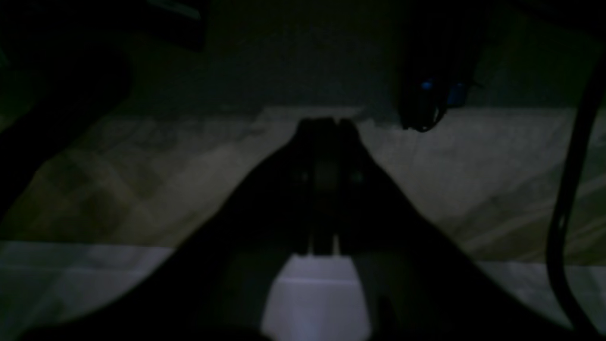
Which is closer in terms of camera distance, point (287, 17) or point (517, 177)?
point (287, 17)

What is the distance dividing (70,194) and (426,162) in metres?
1.03

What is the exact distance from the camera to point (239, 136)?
0.78m

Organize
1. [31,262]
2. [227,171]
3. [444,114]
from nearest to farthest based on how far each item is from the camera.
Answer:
[444,114] → [227,171] → [31,262]

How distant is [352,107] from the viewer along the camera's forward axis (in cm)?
69.2

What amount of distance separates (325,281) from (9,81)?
894 mm

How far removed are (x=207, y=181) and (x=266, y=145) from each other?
0.23 metres

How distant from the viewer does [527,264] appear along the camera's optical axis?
3.501 feet

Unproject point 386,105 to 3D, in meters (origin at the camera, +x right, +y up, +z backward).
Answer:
(0.178, 0.139, -0.682)

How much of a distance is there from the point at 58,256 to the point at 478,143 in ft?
4.20

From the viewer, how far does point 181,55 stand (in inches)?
25.37

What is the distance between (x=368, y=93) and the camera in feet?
2.18

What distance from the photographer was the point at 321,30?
0.58 meters

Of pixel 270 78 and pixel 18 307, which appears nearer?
pixel 270 78

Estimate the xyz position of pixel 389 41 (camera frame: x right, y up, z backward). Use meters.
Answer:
(0.161, 0.239, -0.586)

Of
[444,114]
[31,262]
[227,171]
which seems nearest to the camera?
[444,114]

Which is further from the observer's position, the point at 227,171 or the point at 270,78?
the point at 227,171

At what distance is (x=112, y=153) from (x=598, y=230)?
1.39 m

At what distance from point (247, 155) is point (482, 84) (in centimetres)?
55.3

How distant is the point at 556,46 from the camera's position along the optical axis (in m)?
0.56

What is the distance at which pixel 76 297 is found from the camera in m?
1.01

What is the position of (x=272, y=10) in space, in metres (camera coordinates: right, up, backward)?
(-0.053, 0.284, -0.566)

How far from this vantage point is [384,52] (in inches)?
23.60
